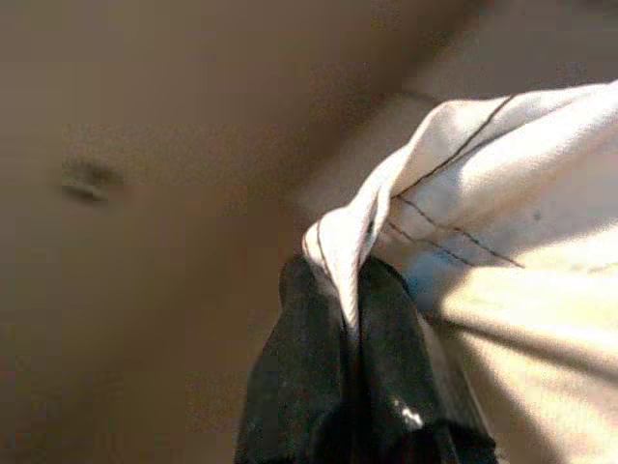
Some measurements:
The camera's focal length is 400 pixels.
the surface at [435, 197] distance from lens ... 88 millimetres
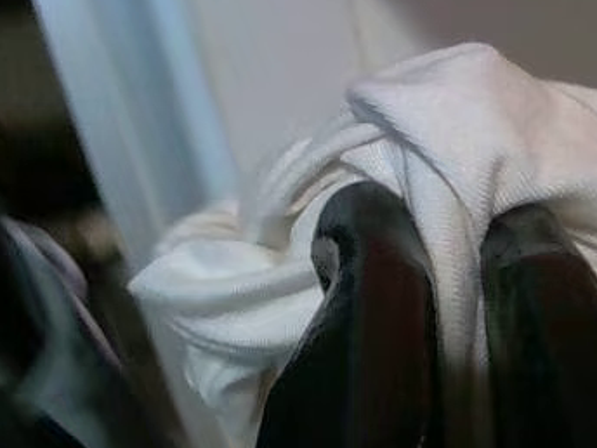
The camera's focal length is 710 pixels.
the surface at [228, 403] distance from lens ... 141 millimetres
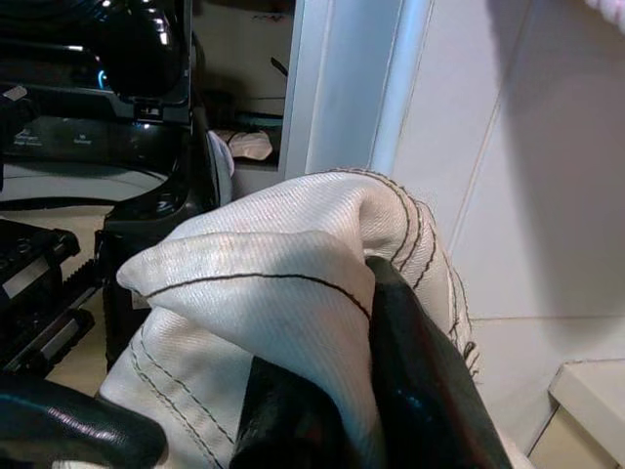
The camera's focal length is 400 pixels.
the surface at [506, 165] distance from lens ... 227 millimetres
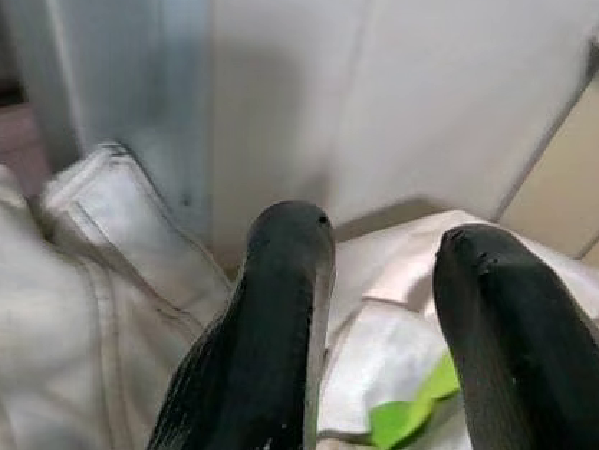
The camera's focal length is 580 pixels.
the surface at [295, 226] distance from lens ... 88 millimetres
